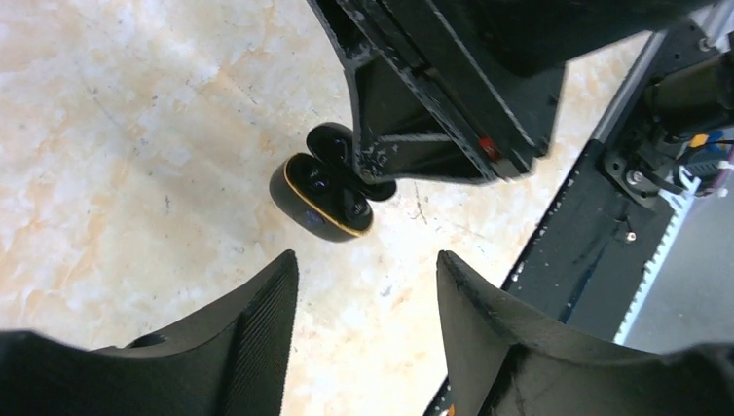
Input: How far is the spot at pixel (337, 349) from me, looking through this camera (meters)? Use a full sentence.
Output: The estimated depth of the spot at pixel (337, 349) from the camera is 0.289 meters.
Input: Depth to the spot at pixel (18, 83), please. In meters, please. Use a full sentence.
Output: The camera depth at the spot at pixel (18, 83) is 0.236 meters.
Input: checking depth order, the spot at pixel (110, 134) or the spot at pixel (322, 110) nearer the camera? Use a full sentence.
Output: The nearer to the camera, of the spot at pixel (110, 134) and the spot at pixel (322, 110), is the spot at pixel (110, 134).
